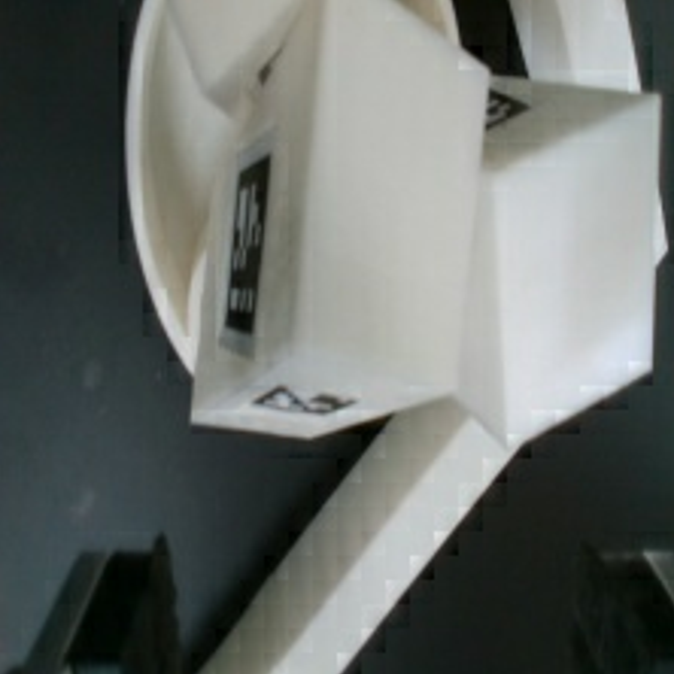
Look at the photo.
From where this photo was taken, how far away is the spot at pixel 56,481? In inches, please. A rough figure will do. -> 7 in, roughly.
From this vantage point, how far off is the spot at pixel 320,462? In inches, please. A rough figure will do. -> Estimated at 8 in.
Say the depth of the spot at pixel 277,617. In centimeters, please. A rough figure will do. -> 20 cm from the camera.
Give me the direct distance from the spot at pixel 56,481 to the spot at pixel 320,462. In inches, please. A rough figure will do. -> Best guess: 4 in.
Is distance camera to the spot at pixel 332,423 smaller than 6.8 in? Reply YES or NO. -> YES.
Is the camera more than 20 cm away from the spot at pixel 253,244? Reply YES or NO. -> NO.
